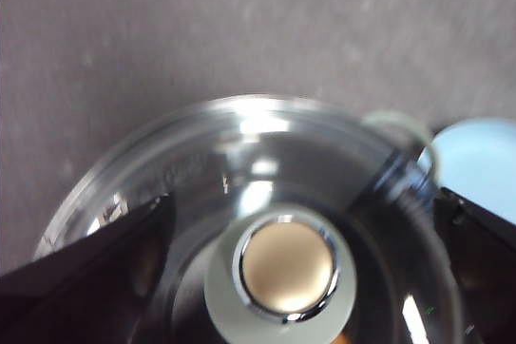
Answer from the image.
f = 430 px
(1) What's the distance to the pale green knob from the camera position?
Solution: approx. 0.185 m
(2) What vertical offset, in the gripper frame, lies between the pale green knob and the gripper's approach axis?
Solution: 0.057 m down
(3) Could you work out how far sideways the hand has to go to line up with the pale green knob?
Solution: 0.010 m to the left
